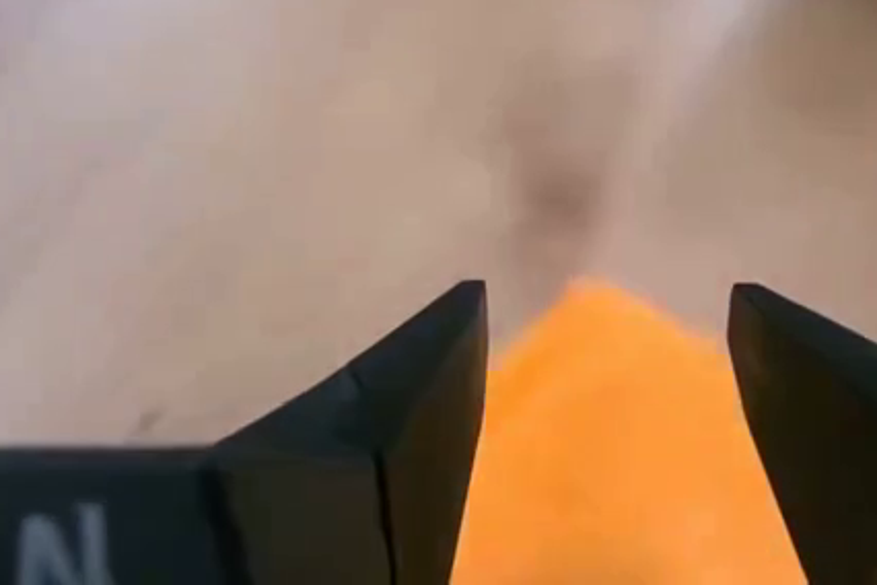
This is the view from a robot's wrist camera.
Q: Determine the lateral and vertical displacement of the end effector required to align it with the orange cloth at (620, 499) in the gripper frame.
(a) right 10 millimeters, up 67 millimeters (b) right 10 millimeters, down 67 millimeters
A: (b)
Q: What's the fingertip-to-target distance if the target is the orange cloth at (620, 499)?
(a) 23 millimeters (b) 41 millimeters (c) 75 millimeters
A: (c)
